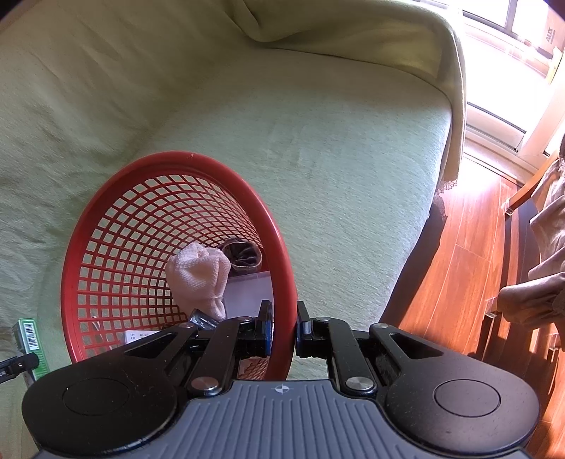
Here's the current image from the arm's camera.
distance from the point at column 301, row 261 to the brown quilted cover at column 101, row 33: Brown quilted cover not visible.
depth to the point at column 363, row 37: 40.0 cm.
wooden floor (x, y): column 470, row 247
